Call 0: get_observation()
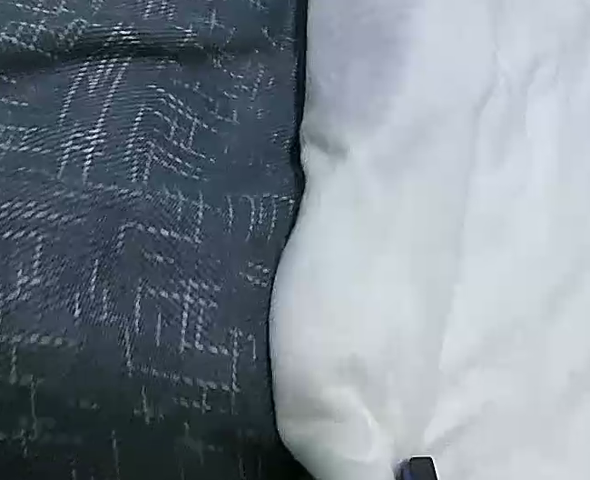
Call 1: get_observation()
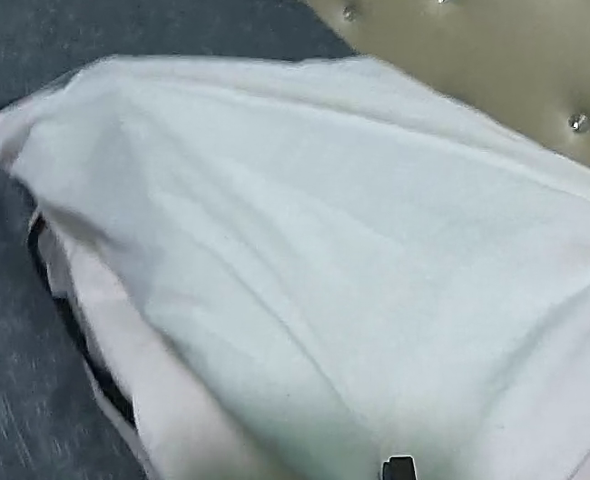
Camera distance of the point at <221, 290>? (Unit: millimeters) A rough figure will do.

165 mm

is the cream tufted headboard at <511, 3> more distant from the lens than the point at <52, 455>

yes

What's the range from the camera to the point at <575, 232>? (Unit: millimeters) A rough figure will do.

196 mm

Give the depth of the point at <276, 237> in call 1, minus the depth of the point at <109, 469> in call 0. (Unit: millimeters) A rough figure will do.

80 mm

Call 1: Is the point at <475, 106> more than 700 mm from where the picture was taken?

no

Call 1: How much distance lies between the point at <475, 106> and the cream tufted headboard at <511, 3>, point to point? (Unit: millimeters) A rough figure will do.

115 mm

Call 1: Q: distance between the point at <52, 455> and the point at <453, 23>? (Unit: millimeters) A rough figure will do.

522 mm

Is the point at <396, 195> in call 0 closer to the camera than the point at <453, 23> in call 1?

yes

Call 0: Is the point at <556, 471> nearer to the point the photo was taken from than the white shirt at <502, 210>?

yes

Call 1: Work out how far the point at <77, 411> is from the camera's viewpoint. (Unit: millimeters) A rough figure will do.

317 mm

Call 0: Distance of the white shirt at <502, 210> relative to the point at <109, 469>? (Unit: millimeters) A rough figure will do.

125 mm

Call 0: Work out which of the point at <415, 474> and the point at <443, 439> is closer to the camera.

the point at <415, 474>

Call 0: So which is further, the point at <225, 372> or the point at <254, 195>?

the point at <254, 195>

